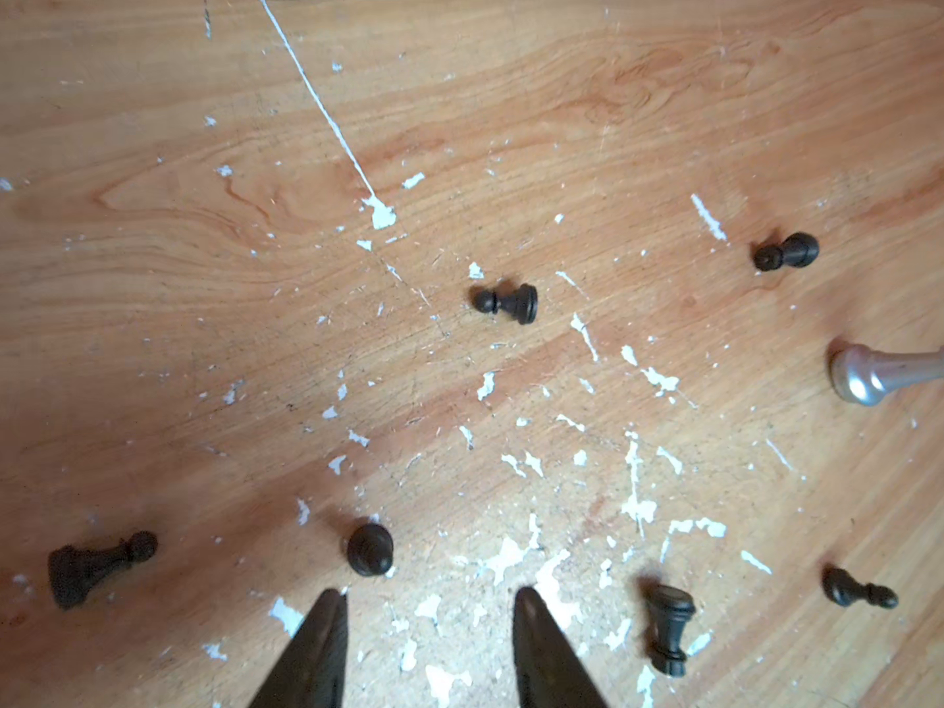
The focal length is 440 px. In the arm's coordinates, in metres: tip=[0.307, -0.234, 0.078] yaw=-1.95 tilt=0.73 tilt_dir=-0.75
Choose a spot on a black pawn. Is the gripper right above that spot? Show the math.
Black pawn: pixel (75, 568)
Going straight down, the gripper lands at: (379, 560)
Gap right in the image ≈ -0.084 m
Gap up in the image ≈ 0.003 m
Image right, in the arm's axes = (cos(yaw), sin(yaw)) = (cos(-1.95), sin(-1.95)) = (-0.370, -0.929)
Image up, in the arm's axes = (-sin(yaw), cos(yaw)) = (0.929, -0.370)
Move = gap right × image right + gap up × image up = -0.084 × (-0.370, -0.929) + 0.003 × (0.929, -0.370) = (0.034, 0.077) m
Goal = tip + move = (0.307, -0.234) + (0.034, 0.077) = (0.341, -0.157) m
Length of the move = √(0.034² + 0.077²) = 0.084 m
Lined up (within 0.02 m)? 0.084 ≥ 0.02, so no
